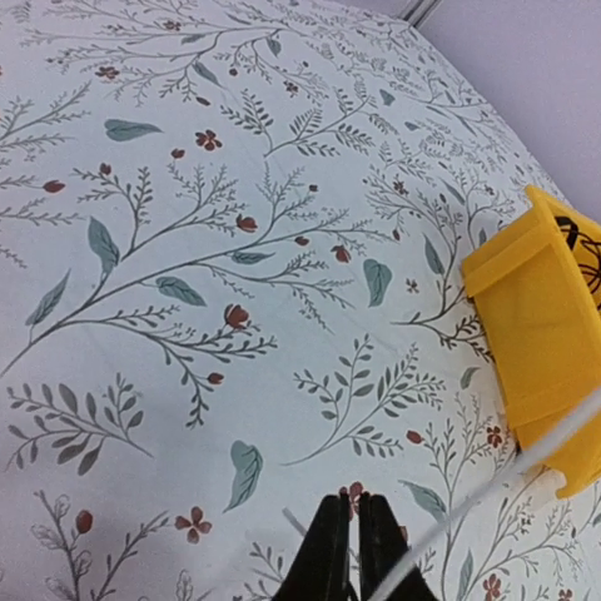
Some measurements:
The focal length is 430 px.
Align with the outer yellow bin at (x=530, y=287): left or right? right
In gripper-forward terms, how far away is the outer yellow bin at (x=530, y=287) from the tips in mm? 156
